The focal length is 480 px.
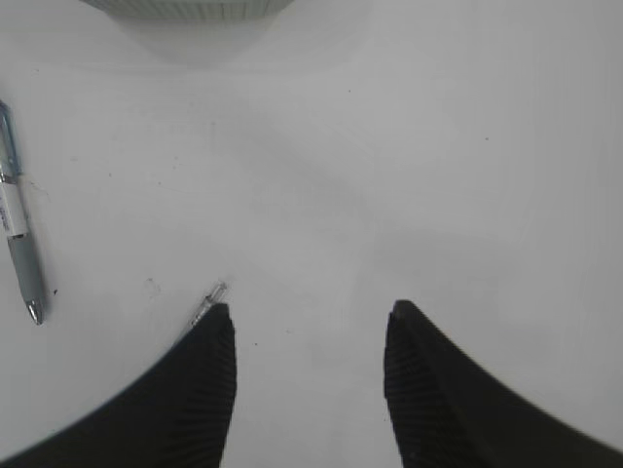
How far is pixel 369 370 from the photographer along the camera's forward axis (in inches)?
13.10

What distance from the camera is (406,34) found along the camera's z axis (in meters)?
0.313

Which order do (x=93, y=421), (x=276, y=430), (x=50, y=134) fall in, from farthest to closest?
(x=276, y=430), (x=50, y=134), (x=93, y=421)

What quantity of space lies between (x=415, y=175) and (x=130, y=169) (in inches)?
7.24

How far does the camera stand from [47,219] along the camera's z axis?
0.294 meters

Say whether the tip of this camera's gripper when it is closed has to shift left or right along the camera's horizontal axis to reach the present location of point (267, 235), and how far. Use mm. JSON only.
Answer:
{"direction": "left", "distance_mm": 29}

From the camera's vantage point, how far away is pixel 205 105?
11.82 inches

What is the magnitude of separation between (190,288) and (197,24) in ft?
0.540

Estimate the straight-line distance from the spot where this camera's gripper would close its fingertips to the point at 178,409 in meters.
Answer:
0.052

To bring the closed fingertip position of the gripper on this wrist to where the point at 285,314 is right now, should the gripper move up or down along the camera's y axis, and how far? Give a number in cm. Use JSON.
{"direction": "down", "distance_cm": 4.1}

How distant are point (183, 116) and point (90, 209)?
0.081 meters

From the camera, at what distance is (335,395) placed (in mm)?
331

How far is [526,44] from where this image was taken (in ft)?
1.067

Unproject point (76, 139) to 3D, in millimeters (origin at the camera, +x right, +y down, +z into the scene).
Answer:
(-144, -46, 292)

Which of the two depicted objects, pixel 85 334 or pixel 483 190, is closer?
pixel 85 334

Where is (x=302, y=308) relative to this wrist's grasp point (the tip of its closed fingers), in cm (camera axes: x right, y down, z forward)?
(-0.6, 3.7, 20.0)

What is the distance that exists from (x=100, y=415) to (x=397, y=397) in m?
0.062

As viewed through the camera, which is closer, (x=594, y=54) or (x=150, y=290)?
(x=150, y=290)

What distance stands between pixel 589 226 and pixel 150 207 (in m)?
0.303

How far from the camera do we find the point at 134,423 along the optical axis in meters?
0.069

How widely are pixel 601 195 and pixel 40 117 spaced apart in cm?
37.5

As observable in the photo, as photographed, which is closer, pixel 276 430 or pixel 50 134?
pixel 50 134

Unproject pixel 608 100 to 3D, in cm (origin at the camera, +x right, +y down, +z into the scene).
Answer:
(20.6, -8.0, 33.7)

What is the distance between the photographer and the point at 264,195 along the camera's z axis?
0.311 m

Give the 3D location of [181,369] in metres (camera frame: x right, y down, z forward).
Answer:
(-0.023, 0.027, 0.085)

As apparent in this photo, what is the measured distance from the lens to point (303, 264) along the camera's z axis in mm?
319

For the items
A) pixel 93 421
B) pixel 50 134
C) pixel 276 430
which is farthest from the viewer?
pixel 276 430
